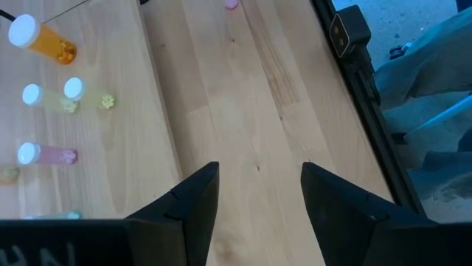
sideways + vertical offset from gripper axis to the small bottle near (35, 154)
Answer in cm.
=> left 25.9 centimetres; down 6.5 centimetres
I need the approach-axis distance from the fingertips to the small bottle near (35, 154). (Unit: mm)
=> 166 millimetres
